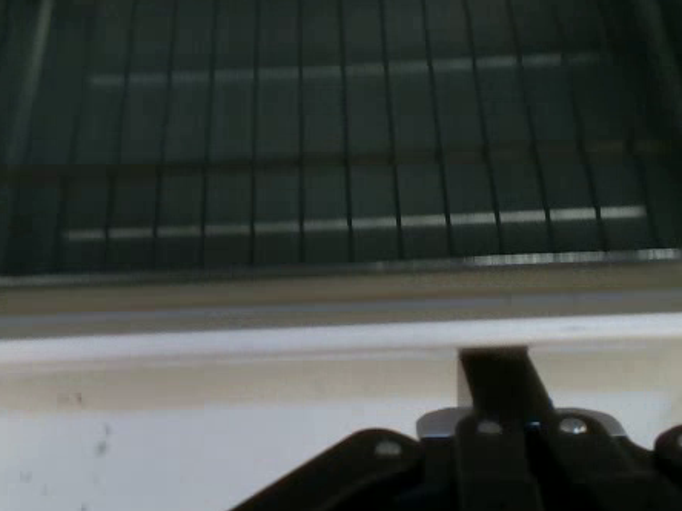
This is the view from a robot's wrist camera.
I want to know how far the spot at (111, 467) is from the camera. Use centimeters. Estimated at 41.6 cm.
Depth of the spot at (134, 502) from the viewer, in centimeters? About 40.6 cm.
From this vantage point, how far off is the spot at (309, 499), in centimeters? Depth: 12.2 cm.
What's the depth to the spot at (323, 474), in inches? That's 5.0 in.
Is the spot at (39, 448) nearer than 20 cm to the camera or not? No.
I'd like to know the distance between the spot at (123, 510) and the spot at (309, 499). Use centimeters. Looks like 30.8 cm.
